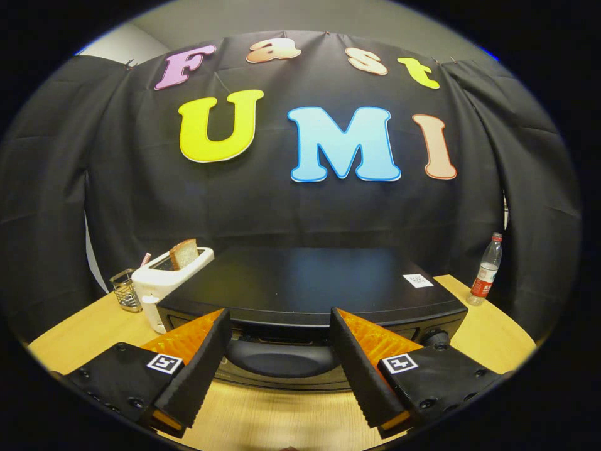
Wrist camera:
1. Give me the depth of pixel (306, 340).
About 15.1 centimetres
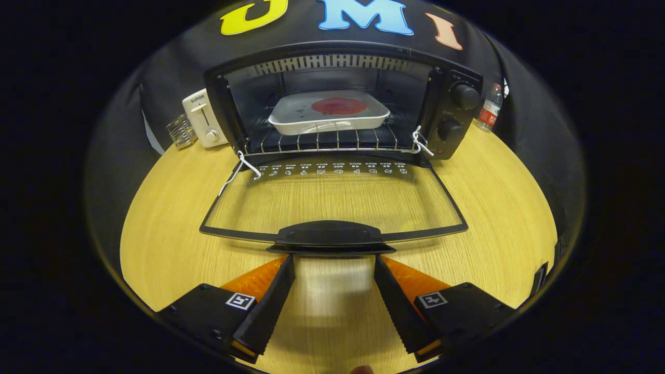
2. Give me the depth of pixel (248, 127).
About 20.1 centimetres
